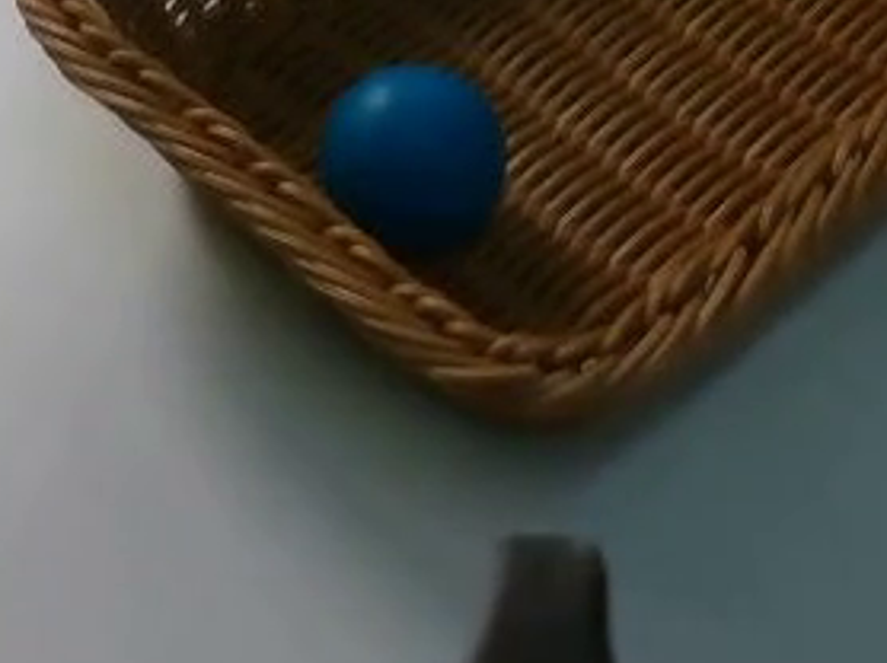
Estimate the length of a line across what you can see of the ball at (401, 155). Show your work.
Actual size ≈ 4.5 cm
Endpoints: (319, 135), (505, 181)
Size in the image = √((505 − 319)² + (181 − 135)²) = 192 px
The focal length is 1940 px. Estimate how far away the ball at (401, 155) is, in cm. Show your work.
Distance = focal length × actual size / size in the image = 1940 × 4.5 / 192 = 45.5 cm
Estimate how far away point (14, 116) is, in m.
0.519
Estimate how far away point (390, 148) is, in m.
0.449
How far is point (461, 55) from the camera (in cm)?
52.1
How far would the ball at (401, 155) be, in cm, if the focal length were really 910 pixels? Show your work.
Distance = focal length × actual size / size in the image = 910 × 4.5 / 192 = 21.3 cm
